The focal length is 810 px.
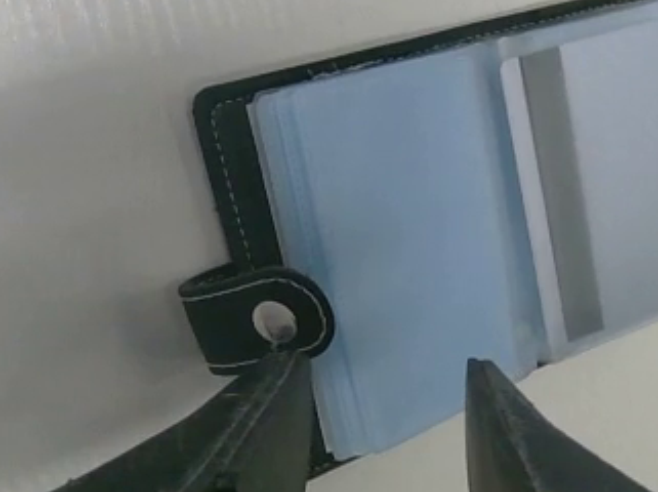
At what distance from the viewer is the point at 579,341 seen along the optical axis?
0.774ft

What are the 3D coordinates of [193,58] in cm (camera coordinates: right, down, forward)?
(-3.0, -4.2, 18.2)

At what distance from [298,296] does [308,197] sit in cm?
3.0

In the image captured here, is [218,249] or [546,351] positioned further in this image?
[546,351]

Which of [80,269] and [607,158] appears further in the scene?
[607,158]

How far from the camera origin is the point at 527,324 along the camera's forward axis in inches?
8.90

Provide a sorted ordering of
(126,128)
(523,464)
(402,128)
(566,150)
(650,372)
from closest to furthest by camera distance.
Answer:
(523,464) → (126,128) → (402,128) → (566,150) → (650,372)

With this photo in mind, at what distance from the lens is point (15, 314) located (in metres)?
0.175

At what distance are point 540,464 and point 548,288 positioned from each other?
0.145 m

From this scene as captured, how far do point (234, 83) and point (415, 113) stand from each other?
1.80 inches

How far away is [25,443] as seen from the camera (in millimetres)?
180

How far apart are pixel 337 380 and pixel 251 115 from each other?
2.69 inches

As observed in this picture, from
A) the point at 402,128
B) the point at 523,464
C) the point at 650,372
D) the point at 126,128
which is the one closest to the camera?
the point at 523,464

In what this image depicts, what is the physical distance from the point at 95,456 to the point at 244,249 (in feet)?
0.192

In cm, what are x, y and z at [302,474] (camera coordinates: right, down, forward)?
(-0.5, 4.1, 14.5)

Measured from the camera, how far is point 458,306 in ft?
0.701

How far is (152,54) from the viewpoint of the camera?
0.586 feet

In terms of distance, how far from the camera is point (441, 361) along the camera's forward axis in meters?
0.214

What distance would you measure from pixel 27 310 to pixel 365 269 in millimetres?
78

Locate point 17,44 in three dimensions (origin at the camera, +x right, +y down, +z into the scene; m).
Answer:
(-0.062, -0.040, 0.167)

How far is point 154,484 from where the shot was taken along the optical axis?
3.34 inches

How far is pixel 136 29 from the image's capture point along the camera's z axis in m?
0.176
